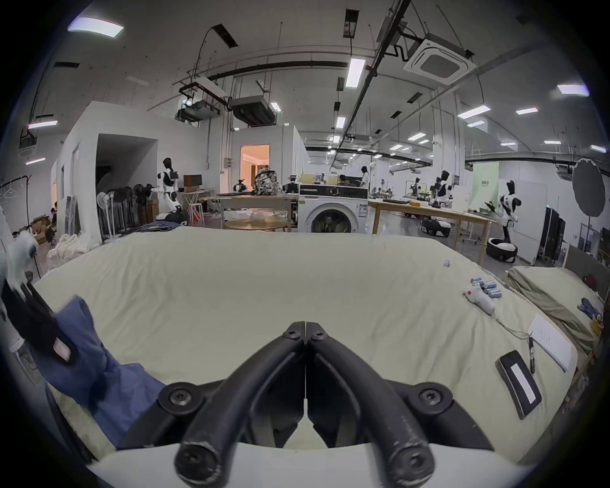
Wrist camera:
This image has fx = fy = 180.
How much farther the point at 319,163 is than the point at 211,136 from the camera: 2.64 metres.
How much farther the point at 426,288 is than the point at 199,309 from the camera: 0.10 metres.
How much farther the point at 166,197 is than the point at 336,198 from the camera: 1.59 metres.
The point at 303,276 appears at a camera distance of 0.54 metres.
